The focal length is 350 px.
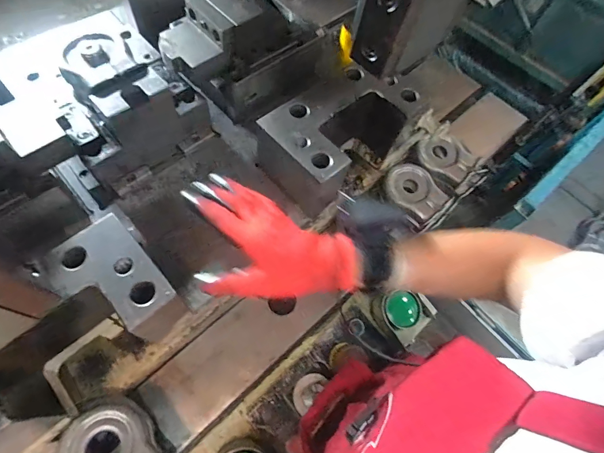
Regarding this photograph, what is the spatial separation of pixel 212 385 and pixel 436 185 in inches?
21.12

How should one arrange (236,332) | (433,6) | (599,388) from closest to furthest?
(599,388), (236,332), (433,6)

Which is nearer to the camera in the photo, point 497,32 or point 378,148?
point 378,148

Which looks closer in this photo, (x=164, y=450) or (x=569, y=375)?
(x=569, y=375)

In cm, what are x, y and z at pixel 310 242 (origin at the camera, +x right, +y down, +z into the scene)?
(0.7, 1.6, 33.8)

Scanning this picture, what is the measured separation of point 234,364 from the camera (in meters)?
0.560

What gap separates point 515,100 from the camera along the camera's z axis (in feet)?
4.947

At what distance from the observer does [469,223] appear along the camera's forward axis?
1.893m

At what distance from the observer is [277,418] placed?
54.1 cm

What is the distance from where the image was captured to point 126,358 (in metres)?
0.506

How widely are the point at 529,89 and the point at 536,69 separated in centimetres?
13.1

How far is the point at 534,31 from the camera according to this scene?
1.254 m

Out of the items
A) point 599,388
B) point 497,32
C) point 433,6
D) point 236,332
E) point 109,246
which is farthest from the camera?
point 433,6

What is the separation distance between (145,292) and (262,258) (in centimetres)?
14.4

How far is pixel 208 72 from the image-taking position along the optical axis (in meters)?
0.537

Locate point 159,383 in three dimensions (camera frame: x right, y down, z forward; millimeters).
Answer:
(-217, 238, 522)

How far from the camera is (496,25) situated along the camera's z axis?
130.3cm

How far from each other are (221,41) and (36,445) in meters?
0.584

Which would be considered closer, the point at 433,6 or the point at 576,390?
the point at 576,390

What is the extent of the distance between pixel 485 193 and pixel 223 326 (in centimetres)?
149.8

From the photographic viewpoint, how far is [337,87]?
0.686 m

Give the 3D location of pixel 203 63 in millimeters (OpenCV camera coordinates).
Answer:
(-149, -246, 524)

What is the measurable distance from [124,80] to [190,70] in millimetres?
101
